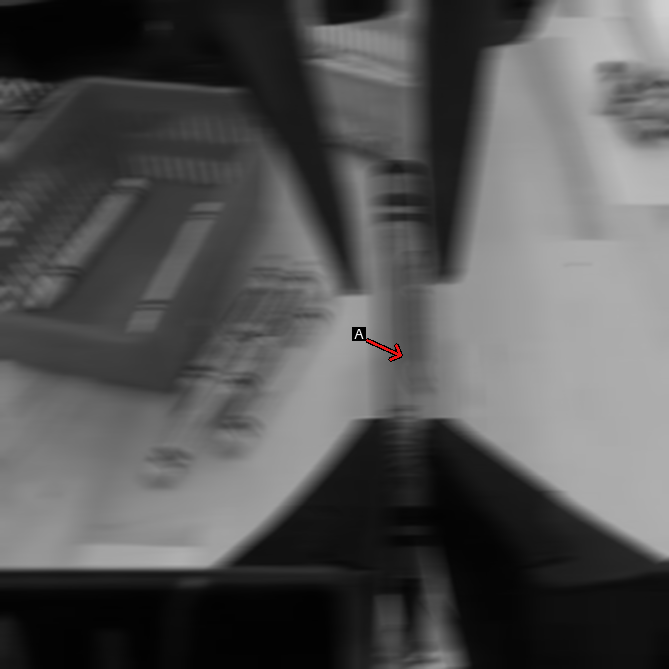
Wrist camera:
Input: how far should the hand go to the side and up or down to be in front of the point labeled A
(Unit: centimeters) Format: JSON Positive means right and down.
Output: {"right_cm": -0.3, "down_cm": -1.5}
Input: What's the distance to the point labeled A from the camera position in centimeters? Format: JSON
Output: {"result_cm": 10.8}
